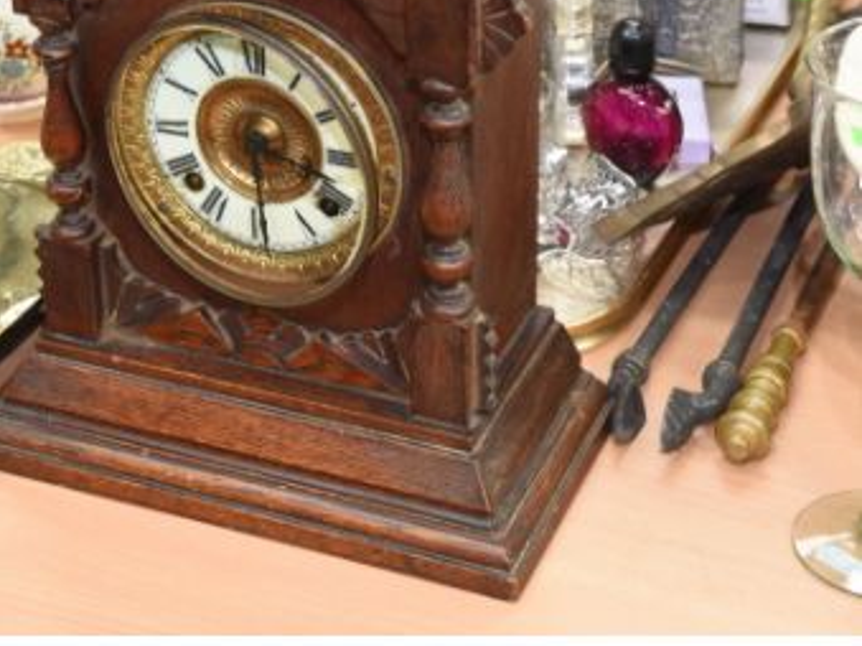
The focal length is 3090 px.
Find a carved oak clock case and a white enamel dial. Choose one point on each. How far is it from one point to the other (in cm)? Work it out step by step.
Carved oak clock case: at (286, 179), depth ≈ 148.4 cm
White enamel dial: at (255, 151), depth ≈ 148.1 cm
Difference in the image plane ≈ 2.0 cm
Depth difference = 148.4 − 148.1 = 0.3 cm
Distance = √(difference in the image plane² + depth difference²) = √(2.0² + 0.3²) = 2.0 cm
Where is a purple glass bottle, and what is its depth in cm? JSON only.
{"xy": [631, 108], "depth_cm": 170.6}
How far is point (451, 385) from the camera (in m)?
1.481
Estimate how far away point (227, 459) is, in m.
1.534
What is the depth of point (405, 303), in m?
1.494
